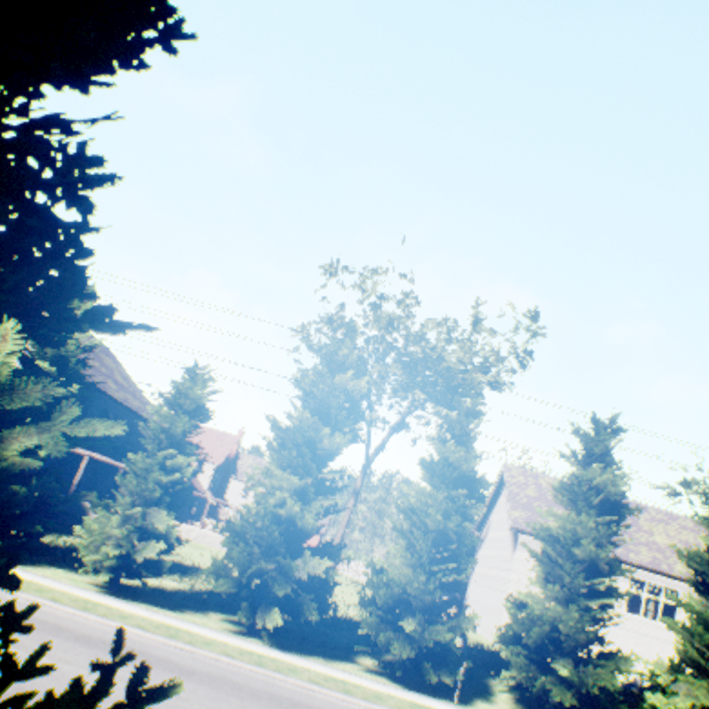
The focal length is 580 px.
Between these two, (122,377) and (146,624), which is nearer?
(146,624)

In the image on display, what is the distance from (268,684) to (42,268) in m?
15.4

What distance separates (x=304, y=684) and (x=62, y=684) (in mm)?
7126

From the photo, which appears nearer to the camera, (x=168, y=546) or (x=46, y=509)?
(x=46, y=509)

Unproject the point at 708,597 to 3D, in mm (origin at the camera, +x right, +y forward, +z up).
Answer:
(13396, 21292, -9262)

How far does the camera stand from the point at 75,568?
76.1ft

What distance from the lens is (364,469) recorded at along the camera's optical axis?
137 ft

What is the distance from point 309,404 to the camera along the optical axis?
23357mm

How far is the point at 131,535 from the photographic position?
21.2 metres

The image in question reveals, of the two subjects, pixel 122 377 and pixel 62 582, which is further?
pixel 122 377

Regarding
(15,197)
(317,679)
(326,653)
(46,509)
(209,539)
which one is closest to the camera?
(46,509)

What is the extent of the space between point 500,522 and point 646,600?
33.8ft

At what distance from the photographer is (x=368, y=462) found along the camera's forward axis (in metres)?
42.1

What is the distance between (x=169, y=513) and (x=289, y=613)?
18.7ft

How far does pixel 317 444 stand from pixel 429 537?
5.43 meters

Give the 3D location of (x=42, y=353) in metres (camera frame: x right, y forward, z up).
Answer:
(-12.24, 23.27, -0.07)

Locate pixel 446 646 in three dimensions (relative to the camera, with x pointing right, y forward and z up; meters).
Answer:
(3.12, 19.24, -9.95)

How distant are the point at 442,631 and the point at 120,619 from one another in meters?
10.3

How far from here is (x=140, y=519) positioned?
2058 centimetres

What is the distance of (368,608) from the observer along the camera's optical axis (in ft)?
69.1

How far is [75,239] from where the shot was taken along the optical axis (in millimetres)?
2926

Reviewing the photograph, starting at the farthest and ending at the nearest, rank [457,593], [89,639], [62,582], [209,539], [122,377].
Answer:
1. [457,593]
2. [122,377]
3. [209,539]
4. [62,582]
5. [89,639]

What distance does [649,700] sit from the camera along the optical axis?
67.2 feet
